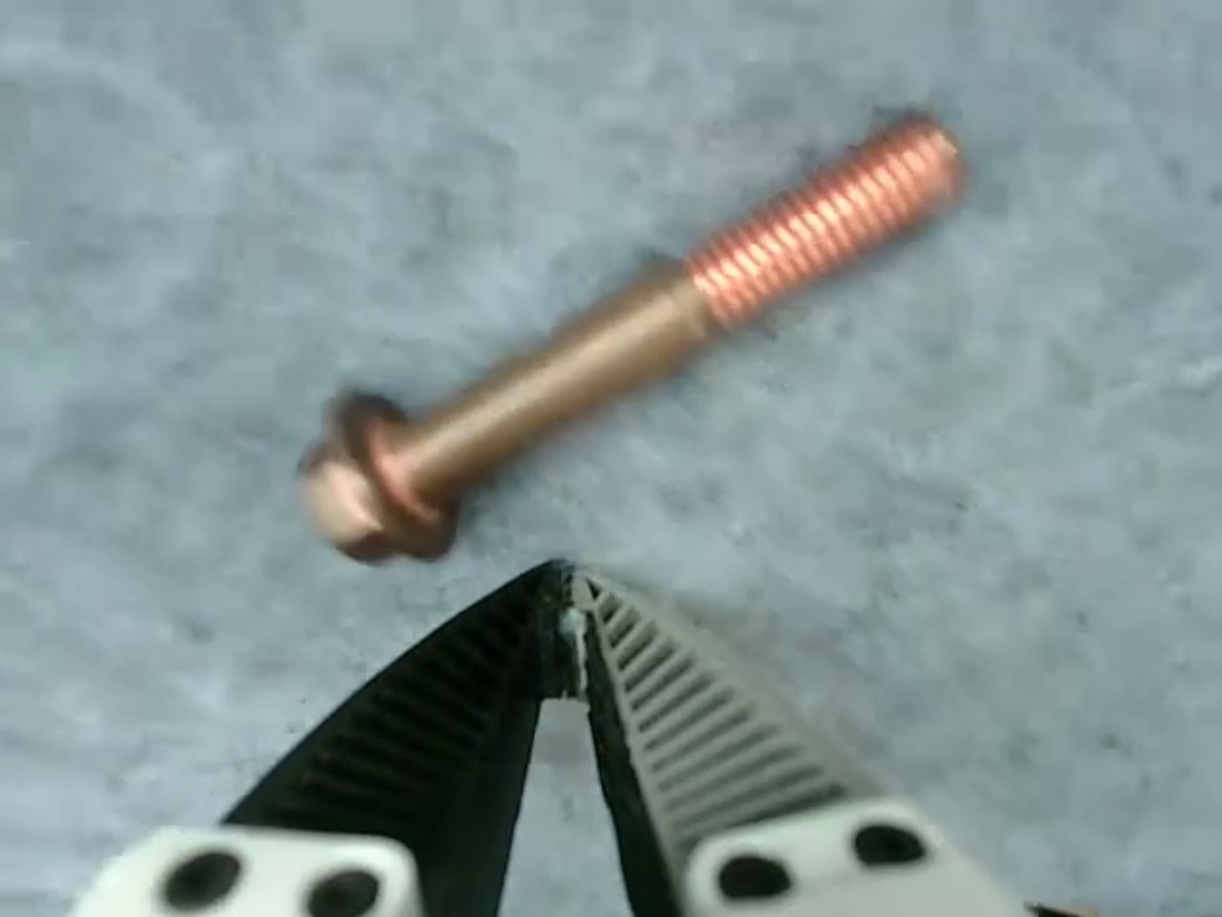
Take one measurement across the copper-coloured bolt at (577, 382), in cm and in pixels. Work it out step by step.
Physical span ≈ 7.9 cm
Opposite edges: (314, 513), (945, 200)
Span in pixels = sqrt((945 - 314)^2 + (513 - 200)^2) = 704 px
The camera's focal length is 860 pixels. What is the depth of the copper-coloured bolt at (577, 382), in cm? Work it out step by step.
Depth = focal length * physical span / span in pixels = 860 * 7.9 / 704 = 9.7 cm
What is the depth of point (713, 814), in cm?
8.2
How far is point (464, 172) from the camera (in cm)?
8.8
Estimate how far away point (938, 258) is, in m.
0.095
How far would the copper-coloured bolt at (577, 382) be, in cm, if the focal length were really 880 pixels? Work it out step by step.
Depth = focal length * physical span / span in pixels = 880 * 7.9 / 704 = 9.9 cm
